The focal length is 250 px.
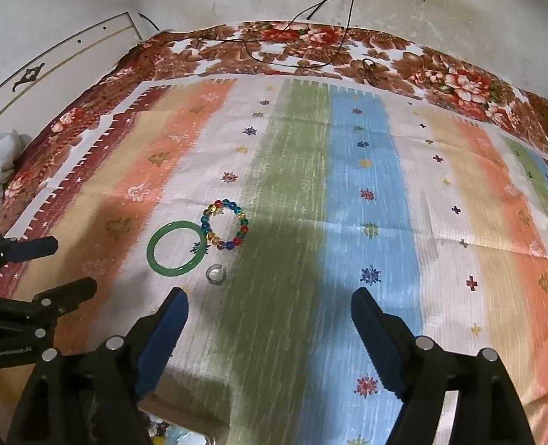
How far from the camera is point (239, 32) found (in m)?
0.750

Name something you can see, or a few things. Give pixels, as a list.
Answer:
- bangle (176, 254)

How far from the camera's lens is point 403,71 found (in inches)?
24.06

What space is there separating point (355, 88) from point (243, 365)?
0.603 m

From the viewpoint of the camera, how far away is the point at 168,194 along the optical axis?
0.330 m

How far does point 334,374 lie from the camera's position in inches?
7.65

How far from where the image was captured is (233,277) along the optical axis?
0.844 ft

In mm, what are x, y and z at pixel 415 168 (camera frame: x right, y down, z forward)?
(227, -89, 357)

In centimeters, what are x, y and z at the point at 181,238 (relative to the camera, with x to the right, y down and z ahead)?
(-11.0, 1.8, 28.7)

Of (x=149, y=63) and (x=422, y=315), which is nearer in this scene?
(x=422, y=315)

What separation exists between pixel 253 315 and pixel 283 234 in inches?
3.92

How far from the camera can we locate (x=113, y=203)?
32.4cm

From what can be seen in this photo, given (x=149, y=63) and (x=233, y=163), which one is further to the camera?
(x=149, y=63)

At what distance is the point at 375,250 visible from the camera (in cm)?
27.4

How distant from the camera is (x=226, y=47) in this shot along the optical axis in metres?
0.683

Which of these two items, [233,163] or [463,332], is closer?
[463,332]

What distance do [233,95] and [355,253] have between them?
16.97 inches

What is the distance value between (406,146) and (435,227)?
17.8cm
